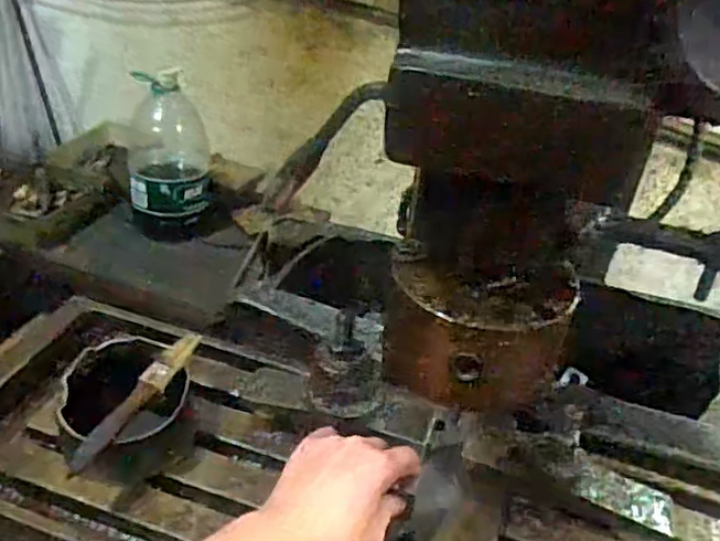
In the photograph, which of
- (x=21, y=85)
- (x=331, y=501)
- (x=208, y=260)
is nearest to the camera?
(x=331, y=501)

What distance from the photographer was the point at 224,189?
1671mm

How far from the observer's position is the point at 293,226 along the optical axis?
2.927 feet

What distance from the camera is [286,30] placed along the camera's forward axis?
5.860 feet

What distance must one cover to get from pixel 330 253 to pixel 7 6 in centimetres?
170.2

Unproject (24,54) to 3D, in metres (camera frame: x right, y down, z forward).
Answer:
(-0.985, -0.634, 2.034)

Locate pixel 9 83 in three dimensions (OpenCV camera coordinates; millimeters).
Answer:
(-1050, -559, 2071)

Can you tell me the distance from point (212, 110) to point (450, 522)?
156.8 cm

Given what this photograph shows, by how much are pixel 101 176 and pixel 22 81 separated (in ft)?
1.949

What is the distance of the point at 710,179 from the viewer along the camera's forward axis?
5.016 ft

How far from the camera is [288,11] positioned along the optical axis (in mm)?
1761

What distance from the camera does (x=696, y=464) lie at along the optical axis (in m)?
0.603

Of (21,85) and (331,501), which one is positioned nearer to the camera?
(331,501)

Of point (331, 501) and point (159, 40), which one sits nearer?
point (331, 501)

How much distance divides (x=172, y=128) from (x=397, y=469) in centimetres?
119.6

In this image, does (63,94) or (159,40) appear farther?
(63,94)

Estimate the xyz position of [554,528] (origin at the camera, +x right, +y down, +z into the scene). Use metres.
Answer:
(0.154, 0.205, 0.547)

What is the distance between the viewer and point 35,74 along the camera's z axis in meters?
2.039

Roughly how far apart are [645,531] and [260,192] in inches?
53.07

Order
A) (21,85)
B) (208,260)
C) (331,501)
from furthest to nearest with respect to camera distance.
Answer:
(21,85) > (208,260) > (331,501)

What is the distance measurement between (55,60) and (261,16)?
0.711 metres

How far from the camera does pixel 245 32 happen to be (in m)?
1.800

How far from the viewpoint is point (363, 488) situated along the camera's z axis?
17.20 inches
